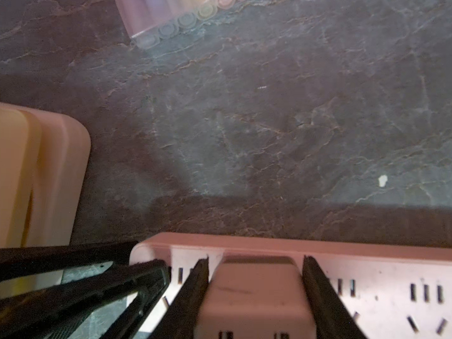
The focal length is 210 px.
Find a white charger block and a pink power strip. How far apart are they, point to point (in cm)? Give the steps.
White charger block: pixel (256, 301), depth: about 7.2 cm
Pink power strip: pixel (411, 271), depth: about 10.8 cm
Offset in the image plane: about 8.0 cm
Depth offset = 10.8 - 7.2 = 3.6 cm
Distance = sqrt(offset in the image plane^2 + depth offset^2) = sqrt(8.0^2 + 3.6^2) = 8.8 cm
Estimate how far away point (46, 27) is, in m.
0.163
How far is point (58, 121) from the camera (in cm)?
13.7
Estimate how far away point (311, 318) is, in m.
0.068
